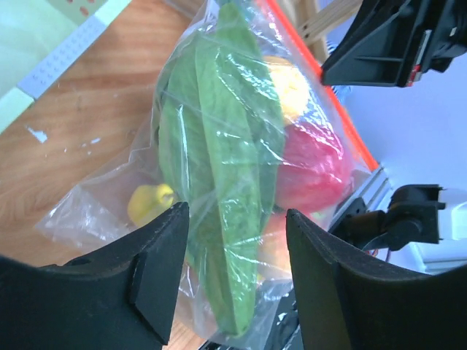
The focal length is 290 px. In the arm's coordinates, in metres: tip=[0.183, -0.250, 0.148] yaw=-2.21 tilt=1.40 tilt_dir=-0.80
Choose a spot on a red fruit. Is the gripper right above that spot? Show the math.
Red fruit: pixel (315, 169)
Going straight down, the gripper lands at: (130, 252)
Gap right in the picture ≈ 0.079 m
Gap up in the picture ≈ 0.055 m
Picture right, in the arm's axes = (cos(yaw), sin(yaw)) = (cos(-2.21), sin(-2.21)) = (-0.597, -0.803)
Picture up, in the arm's axes = (-sin(yaw), cos(yaw)) = (0.803, -0.597)
Move = gap right * picture right + gap up * picture up = 0.079 * (-0.597, -0.803) + 0.055 * (0.803, -0.597) = (-0.003, -0.096) m
Goal = tip + move = (0.183, -0.250) + (-0.003, -0.096) = (0.180, -0.346) m
Distance to move = sqrt((-0.003)^2 + (-0.096)^2) = 0.096 m
Lined up (within 0.02 m)? 0.096 >= 0.02, so no
